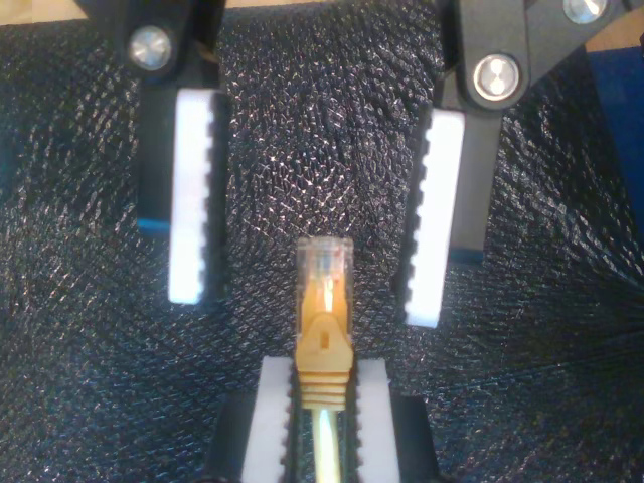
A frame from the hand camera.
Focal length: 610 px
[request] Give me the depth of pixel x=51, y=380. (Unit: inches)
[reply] about 16.7 inches
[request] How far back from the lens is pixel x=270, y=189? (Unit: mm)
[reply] about 473 millimetres
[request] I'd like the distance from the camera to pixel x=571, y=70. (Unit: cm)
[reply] about 51.8 centimetres
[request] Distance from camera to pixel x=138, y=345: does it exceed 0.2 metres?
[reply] yes
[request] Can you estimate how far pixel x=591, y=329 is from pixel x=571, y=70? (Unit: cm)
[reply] about 21.9 centimetres
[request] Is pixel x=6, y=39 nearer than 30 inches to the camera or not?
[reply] yes
